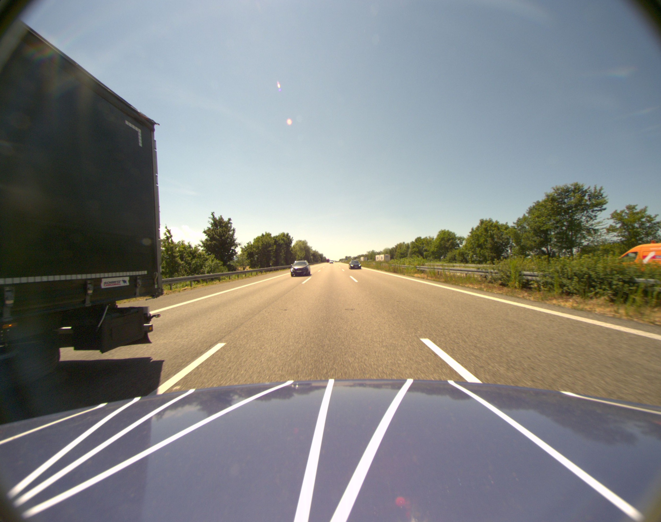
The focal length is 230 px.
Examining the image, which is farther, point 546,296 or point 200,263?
point 200,263

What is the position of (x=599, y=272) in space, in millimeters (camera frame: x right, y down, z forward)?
(8280, 282, 7168)

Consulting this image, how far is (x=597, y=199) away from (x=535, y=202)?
18.5 ft

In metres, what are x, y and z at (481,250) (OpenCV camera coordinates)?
(30.22, -2.73, 46.85)

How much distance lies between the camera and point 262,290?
13.8 m

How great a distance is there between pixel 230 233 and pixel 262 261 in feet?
46.7

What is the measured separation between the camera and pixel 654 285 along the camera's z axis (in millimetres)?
5909

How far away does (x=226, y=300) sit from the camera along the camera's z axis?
416 inches

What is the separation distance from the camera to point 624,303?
21.4 feet

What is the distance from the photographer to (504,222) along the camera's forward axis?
46356 millimetres

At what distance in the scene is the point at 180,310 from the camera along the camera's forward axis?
8.63 meters

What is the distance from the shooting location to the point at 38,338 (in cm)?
278

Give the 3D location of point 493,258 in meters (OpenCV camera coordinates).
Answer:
(29.97, -0.89, 43.12)

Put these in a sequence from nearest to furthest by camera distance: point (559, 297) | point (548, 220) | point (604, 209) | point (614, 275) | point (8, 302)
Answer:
point (8, 302)
point (614, 275)
point (559, 297)
point (604, 209)
point (548, 220)

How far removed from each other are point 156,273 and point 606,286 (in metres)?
11.4

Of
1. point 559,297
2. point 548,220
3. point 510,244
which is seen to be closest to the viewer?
point 559,297

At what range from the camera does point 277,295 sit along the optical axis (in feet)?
37.3

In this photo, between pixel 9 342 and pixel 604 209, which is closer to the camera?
pixel 9 342

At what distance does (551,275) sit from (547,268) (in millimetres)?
314

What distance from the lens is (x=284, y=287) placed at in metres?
15.0

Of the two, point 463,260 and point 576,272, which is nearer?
point 576,272

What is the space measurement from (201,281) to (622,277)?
23395mm

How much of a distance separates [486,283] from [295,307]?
11.1 m
